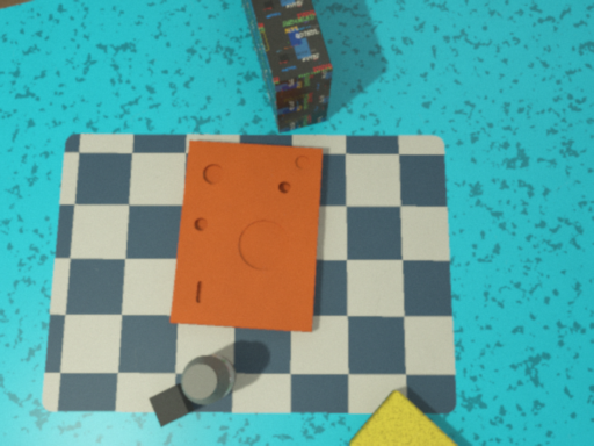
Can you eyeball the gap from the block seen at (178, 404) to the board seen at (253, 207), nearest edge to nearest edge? 60 millimetres
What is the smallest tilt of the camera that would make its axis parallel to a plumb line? 12°
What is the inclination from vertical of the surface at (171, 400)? 90°
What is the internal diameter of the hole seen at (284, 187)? 13 millimetres
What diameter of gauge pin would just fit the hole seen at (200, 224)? 14 millimetres
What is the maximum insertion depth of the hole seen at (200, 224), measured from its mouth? 9 millimetres
